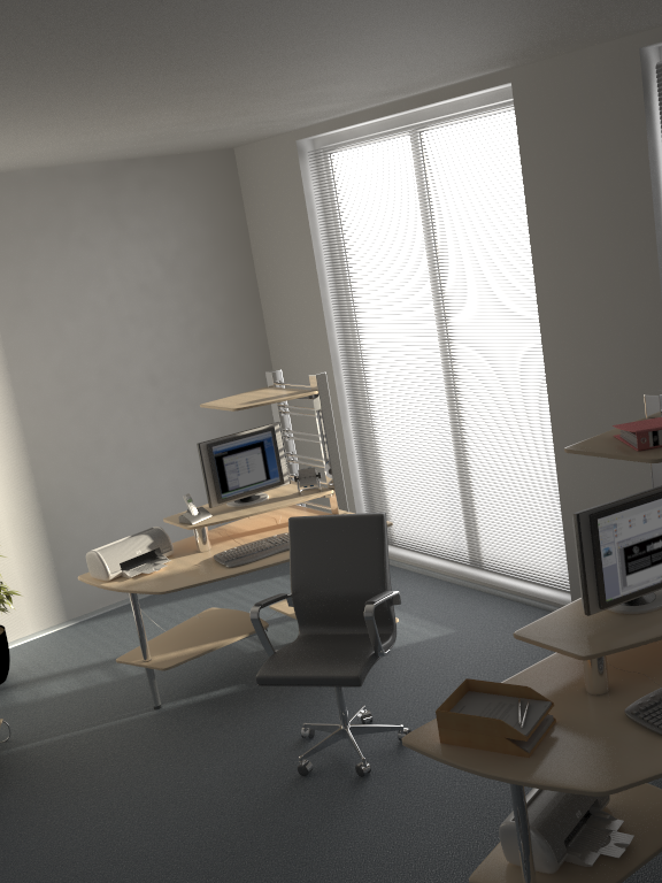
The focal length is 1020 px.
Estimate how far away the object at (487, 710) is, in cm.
326.2
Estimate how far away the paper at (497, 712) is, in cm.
326.6
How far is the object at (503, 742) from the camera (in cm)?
327.5
